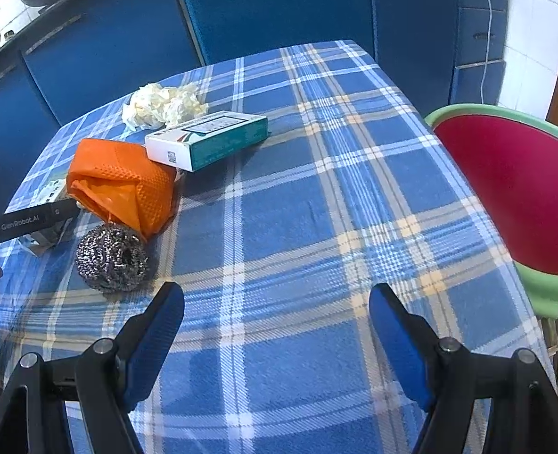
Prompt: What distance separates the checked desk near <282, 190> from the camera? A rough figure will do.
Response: Somewhere near 20 cm.

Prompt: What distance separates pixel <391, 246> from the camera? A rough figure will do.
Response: Somewhere near 15 cm.

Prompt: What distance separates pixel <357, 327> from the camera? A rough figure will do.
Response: Somewhere near 13 cm.

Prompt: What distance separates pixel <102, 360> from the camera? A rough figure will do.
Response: Somewhere near 6 cm.

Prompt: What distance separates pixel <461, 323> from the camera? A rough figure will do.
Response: Somewhere near 12 cm.

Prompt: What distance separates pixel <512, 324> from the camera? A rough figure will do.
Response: Somewhere near 11 cm.

